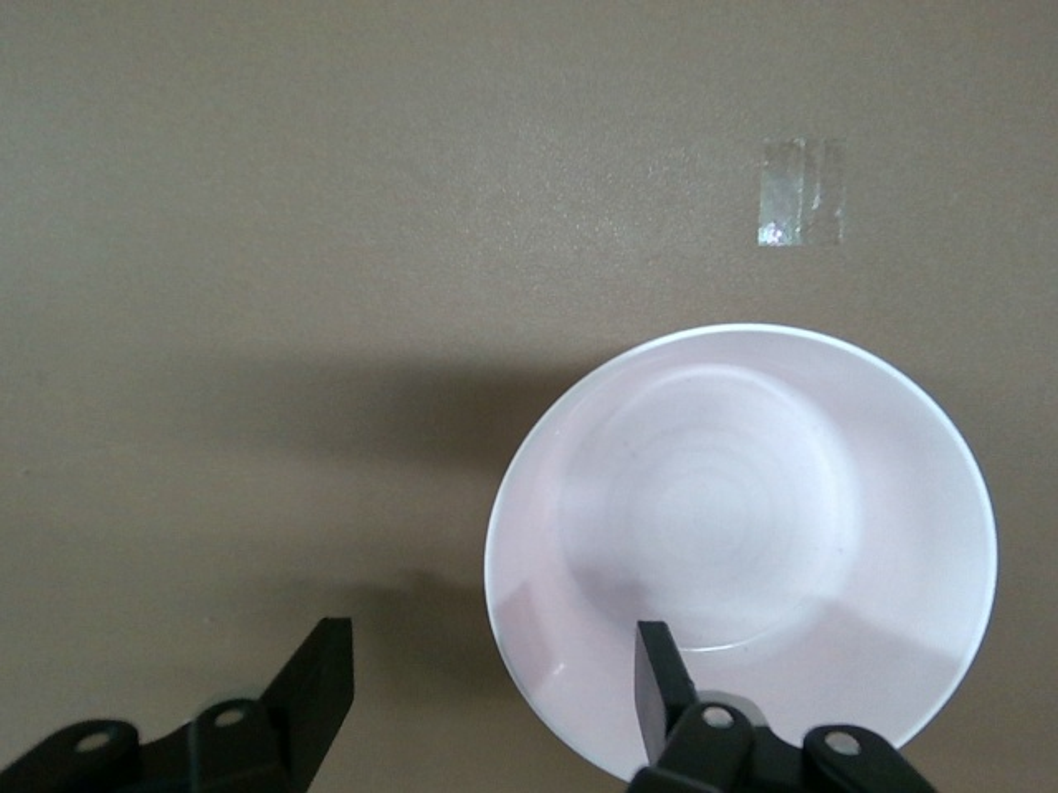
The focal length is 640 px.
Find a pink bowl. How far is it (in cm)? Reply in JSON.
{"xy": [743, 546], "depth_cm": 19.4}
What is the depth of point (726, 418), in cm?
18.8
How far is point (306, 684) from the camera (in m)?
0.12
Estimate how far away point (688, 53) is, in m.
0.18
